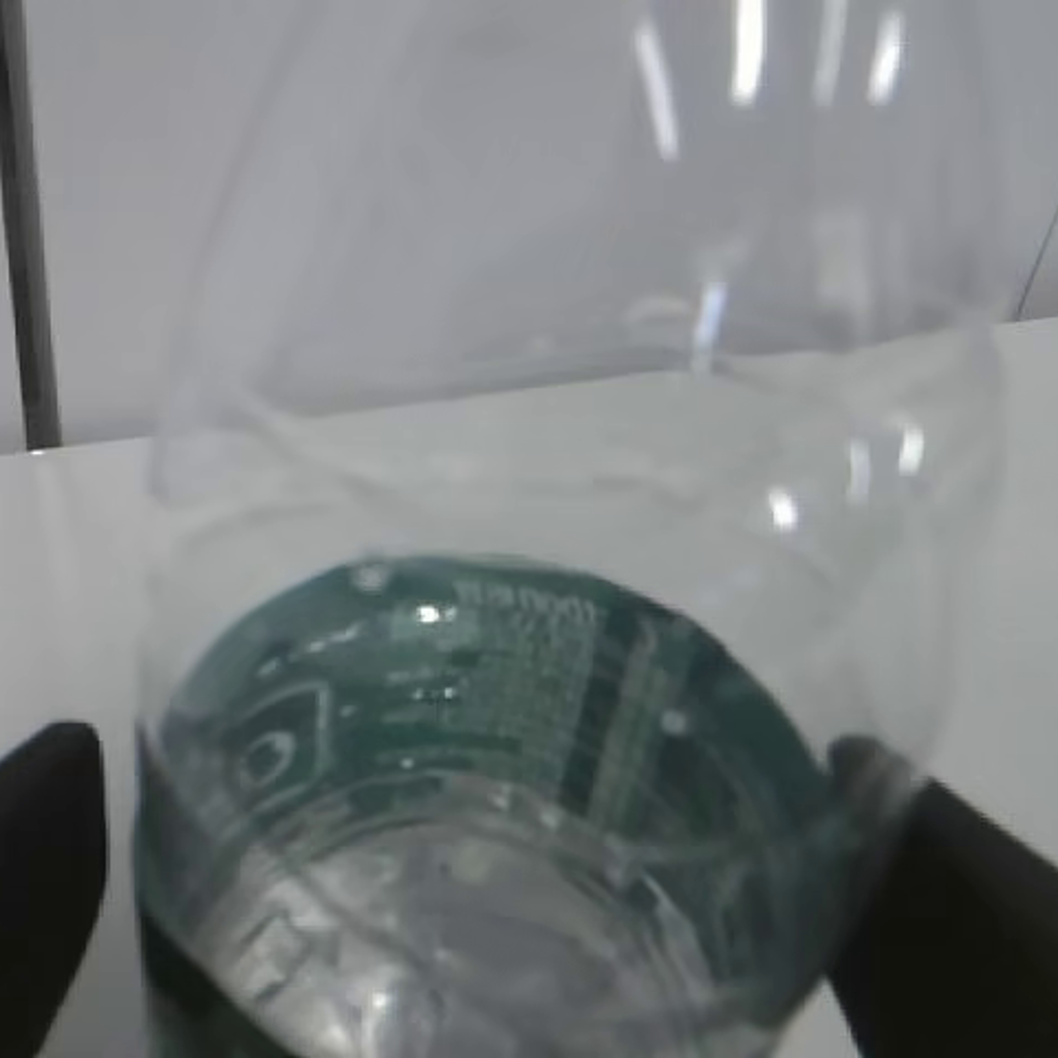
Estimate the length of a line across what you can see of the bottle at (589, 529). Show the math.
True size ≈ 21.9 cm
Edge pixels: (159, 529), (977, 529)
Size in the image = 977 − 159 = 818 px
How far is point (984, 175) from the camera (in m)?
0.414
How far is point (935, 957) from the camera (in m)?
0.094
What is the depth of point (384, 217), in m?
0.302
